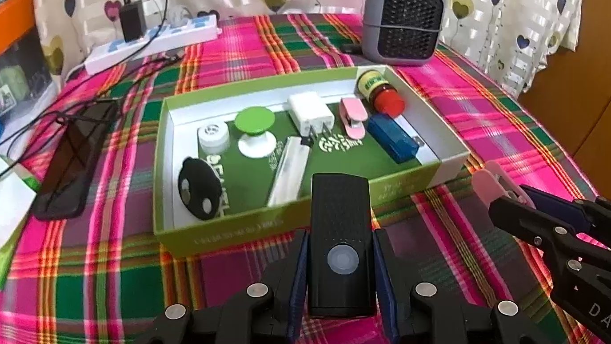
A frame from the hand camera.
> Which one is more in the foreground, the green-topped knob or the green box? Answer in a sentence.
Of the two, the green-topped knob and the green box, the one nearest the camera is the green box.
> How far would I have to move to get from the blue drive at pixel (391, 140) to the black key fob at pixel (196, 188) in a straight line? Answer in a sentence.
In the real scene, the blue drive and the black key fob are separated by 6.4 inches, point to point.
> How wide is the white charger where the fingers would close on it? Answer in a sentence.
A grasp on the white charger requires a jaw opening of about 1.4 inches.
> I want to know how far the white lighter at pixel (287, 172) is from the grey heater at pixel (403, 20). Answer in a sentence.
Between the white lighter and the grey heater, the distance is 10.1 inches.
